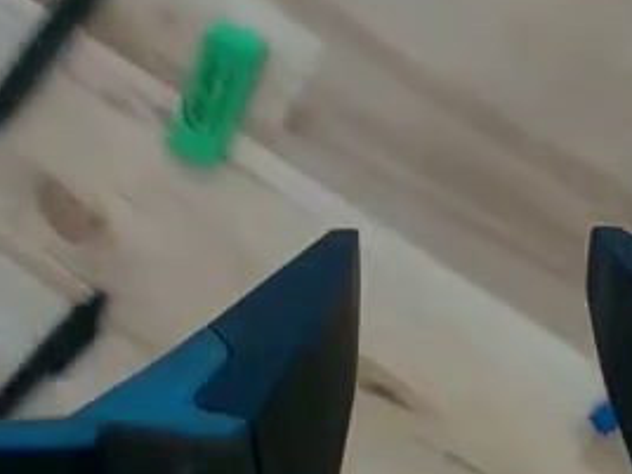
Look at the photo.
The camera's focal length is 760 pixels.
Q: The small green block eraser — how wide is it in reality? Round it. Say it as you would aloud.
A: Two centimetres.
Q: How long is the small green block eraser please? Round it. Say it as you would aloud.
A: Five centimetres.
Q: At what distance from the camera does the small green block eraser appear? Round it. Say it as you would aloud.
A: Twenty-six centimetres.
